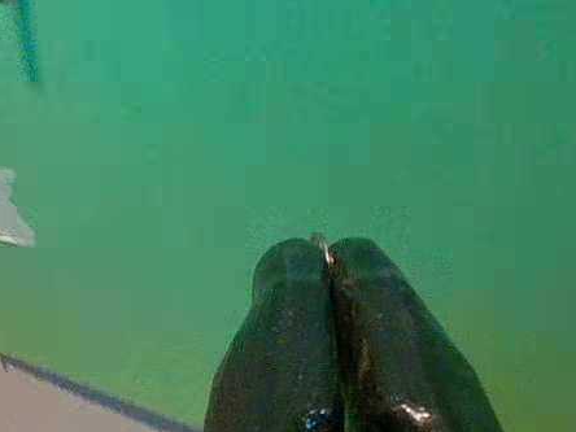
I'm trying to tell which is farther from the camera, the surface at (9, 387) or the surface at (68, 297).
Answer:
The surface at (9, 387)
Give me the depth of the surface at (27, 178). Report lengths in centimetres.
Answer:
Approximately 28.2 centimeters
Farther one, the surface at (155, 384) or the surface at (222, 121)?
Answer:
The surface at (155, 384)
